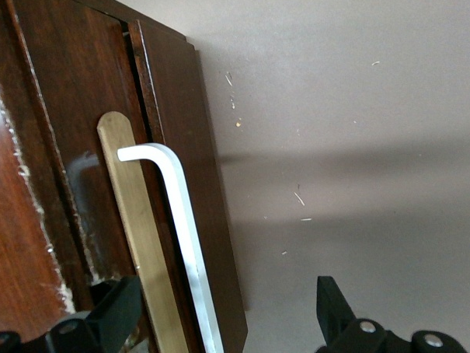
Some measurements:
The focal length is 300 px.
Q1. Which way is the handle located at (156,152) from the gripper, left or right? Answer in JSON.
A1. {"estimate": "left"}

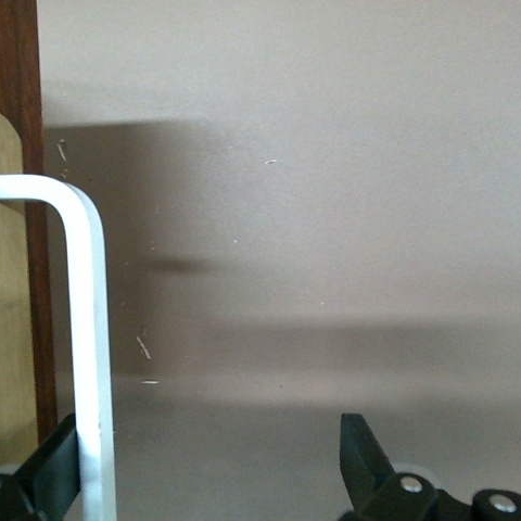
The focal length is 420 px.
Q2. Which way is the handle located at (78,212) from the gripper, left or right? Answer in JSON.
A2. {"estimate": "left"}

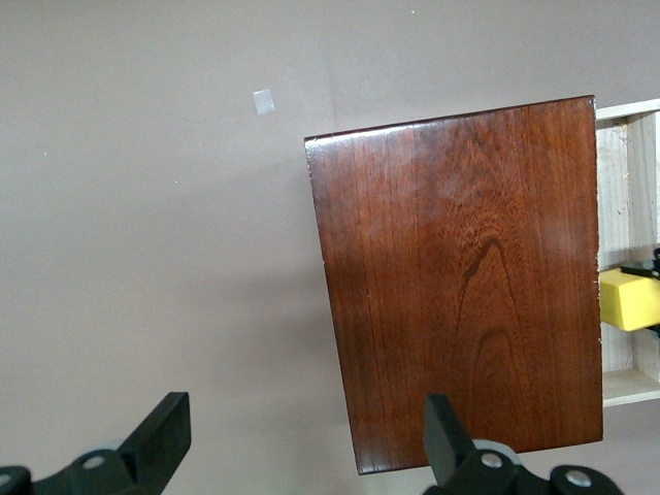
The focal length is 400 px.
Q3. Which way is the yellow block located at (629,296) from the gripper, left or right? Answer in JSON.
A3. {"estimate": "right"}

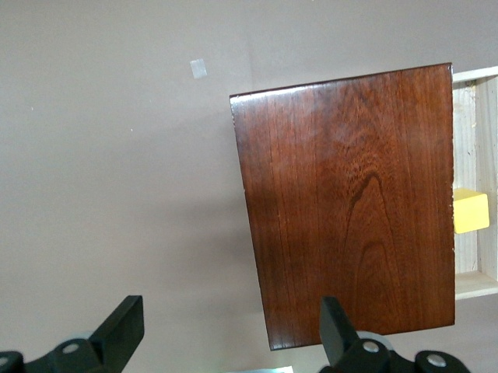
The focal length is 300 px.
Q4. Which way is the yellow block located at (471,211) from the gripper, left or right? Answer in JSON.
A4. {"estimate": "right"}

